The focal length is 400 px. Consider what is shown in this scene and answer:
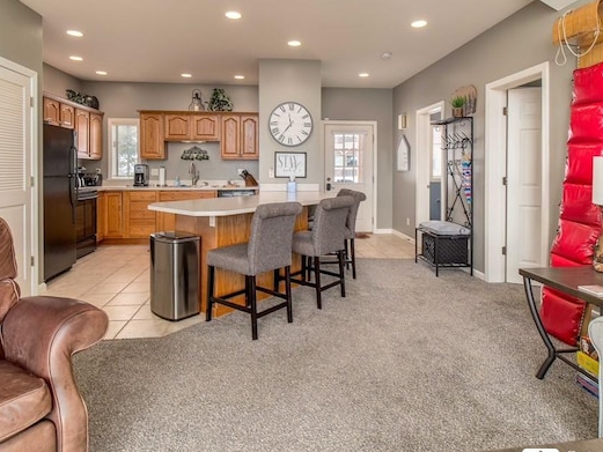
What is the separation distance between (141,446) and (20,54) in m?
3.58

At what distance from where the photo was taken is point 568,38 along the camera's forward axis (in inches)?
109

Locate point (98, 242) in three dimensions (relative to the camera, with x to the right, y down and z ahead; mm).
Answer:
(-3176, 247, 6254)

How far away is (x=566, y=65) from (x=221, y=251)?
303cm

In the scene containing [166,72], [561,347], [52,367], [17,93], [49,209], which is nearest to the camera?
[52,367]

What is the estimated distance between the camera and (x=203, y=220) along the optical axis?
321cm

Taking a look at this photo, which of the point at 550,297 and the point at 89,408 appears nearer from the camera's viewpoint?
the point at 89,408

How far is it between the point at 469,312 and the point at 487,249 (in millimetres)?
1165

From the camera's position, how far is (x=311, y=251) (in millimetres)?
3318

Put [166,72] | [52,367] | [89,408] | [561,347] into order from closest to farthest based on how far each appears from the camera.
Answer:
1. [52,367]
2. [89,408]
3. [561,347]
4. [166,72]

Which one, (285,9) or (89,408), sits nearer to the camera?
(89,408)

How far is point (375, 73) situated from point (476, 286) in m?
3.57

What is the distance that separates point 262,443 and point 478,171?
12.4ft

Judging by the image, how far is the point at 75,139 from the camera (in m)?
4.73

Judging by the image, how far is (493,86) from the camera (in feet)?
13.2

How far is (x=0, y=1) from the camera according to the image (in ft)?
10.6

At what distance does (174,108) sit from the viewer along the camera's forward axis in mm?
6905

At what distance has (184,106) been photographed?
22.7ft

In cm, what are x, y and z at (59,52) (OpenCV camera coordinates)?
(-310, -223, 501)

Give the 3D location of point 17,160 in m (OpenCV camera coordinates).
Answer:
(-2.55, -0.60, 3.55)

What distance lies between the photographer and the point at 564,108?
3141mm

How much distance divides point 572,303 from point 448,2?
104 inches

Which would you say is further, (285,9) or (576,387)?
(285,9)
